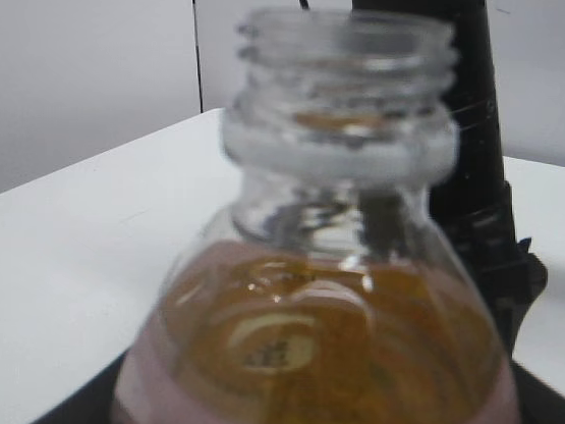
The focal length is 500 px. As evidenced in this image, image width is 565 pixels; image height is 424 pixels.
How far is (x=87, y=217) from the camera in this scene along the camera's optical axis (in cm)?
45.4

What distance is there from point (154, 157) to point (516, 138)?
42.6cm

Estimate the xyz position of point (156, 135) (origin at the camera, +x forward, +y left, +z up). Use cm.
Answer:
(64.7, 16.2, 9.9)

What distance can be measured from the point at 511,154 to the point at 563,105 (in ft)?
0.26

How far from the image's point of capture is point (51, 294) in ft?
1.17

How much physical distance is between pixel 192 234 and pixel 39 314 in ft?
0.43

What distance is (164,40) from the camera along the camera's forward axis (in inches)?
28.47

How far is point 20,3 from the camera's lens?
0.56 meters

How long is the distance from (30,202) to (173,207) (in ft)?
0.44

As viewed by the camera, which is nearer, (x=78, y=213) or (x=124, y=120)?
(x=78, y=213)

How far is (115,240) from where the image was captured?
42.2 centimetres

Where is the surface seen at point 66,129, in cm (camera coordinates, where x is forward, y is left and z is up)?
(64.4, 27.2, 10.4)

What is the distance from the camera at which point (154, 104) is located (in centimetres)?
74.5

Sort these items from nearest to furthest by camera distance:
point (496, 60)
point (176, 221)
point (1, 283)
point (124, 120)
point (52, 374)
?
point (52, 374)
point (1, 283)
point (176, 221)
point (496, 60)
point (124, 120)

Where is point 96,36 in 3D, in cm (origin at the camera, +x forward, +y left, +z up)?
(63.8, 23.3, 22.1)

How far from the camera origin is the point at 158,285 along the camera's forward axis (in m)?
0.36

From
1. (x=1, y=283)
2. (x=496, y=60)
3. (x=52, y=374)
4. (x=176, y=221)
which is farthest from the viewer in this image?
(x=496, y=60)

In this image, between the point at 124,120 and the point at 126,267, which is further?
the point at 124,120

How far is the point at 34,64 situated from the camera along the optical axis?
587mm

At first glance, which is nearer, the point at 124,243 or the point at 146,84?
the point at 124,243

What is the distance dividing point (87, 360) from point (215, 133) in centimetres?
40.5

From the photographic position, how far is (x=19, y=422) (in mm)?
263

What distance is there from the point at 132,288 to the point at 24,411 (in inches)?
4.29
